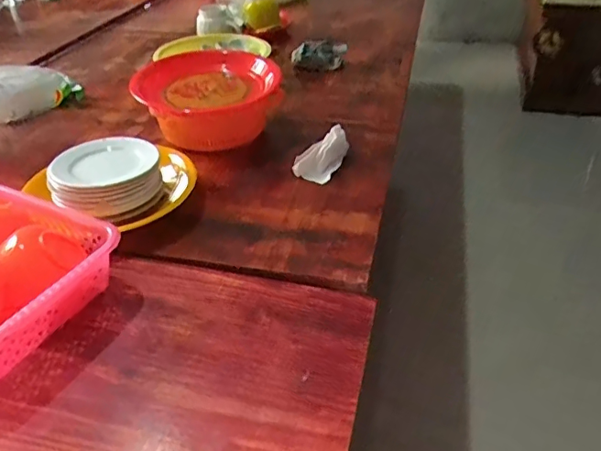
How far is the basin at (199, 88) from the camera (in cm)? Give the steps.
Edges: (129, 92), (281, 93)
True size ≈ 26.9 cm
Apparent size = √((281 − 129)² + (93 − 92)²) = 152 px
Focal length ≈ 520 px
Distance from the camera = focal length × true size / apparent size = 520 × 26.9 / 152 = 92.0 cm
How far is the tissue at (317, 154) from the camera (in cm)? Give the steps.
Edges: (293, 174), (345, 132)
True size ≈ 10.5 cm
Apparent size = √((345 − 293)² + (174 − 132)²) = 67 px
Distance from the camera = focal length × true size / apparent size = 520 × 10.5 / 67 = 81.5 cm
